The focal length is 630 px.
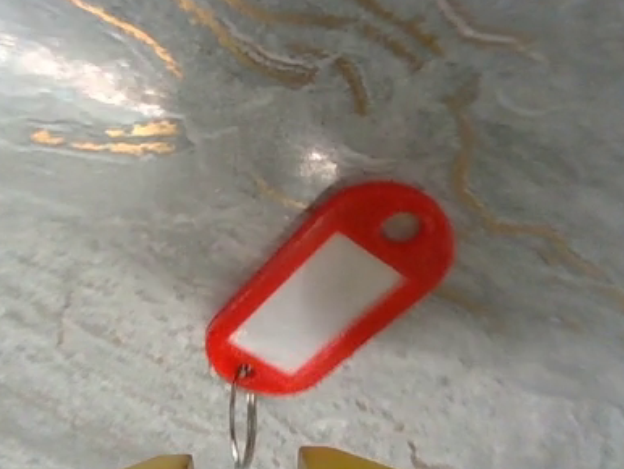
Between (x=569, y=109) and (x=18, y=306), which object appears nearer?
(x=569, y=109)

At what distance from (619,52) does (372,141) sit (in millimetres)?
31

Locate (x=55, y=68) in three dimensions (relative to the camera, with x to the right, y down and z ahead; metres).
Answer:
(-0.035, -0.023, 0.083)

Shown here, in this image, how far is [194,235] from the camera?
0.099 metres

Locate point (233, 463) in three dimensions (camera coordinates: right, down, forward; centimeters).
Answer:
(-1.7, 4.9, 13.3)

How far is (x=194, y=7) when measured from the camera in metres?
0.078

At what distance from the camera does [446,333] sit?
0.353 feet

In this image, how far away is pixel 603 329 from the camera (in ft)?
0.344

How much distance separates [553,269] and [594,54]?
0.033m

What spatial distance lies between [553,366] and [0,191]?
0.095 metres

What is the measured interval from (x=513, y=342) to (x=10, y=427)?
4.15 inches

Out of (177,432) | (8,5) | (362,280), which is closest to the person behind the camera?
(8,5)

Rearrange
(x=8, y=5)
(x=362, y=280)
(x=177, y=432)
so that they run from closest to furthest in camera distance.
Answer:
(x=8, y=5)
(x=362, y=280)
(x=177, y=432)

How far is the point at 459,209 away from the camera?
9.3 centimetres

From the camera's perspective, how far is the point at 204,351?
0.373 ft

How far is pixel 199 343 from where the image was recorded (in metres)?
0.113

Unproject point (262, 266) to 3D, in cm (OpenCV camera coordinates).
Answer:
(-0.8, 0.5, 10.1)

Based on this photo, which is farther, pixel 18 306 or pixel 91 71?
pixel 18 306

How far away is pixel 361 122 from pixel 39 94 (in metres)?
0.045

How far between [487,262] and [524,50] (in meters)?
0.033

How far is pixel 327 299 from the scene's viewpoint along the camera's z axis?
102 millimetres

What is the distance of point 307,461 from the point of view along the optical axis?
0.086 metres
